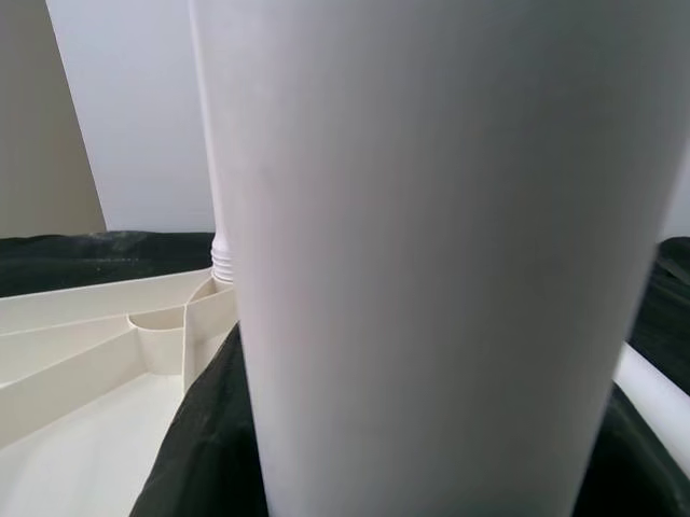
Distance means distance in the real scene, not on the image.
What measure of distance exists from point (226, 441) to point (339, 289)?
3.0 cm

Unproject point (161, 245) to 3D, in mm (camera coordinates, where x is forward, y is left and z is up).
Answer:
(463, 197, 8)

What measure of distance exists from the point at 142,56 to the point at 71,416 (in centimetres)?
32.4

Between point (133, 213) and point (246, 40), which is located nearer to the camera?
point (246, 40)

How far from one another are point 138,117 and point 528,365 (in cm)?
46.4

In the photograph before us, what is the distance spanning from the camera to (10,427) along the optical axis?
0.238m

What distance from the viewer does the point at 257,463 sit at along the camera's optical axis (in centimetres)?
6.4

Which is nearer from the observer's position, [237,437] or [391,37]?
[391,37]

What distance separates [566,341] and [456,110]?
0.032m

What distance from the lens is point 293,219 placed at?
0.048 m

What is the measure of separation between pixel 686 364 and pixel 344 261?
42.6 cm

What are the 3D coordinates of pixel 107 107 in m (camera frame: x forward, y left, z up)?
(0.430, 0.237, 0.145)

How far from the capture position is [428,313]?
4.8 cm

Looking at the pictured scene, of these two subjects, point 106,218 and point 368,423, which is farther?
point 106,218

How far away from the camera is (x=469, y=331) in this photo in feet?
0.159

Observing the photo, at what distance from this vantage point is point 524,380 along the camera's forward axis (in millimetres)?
52

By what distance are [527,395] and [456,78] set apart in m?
0.038

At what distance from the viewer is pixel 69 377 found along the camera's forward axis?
0.262 m

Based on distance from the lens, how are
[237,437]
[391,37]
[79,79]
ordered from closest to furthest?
[391,37] → [237,437] → [79,79]

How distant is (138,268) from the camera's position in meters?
0.456

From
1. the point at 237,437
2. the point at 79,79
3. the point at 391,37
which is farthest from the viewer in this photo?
the point at 79,79

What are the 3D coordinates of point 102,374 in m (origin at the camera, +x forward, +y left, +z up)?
(0.274, 0.154, -0.077)

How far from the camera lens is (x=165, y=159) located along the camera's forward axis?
43.8 cm
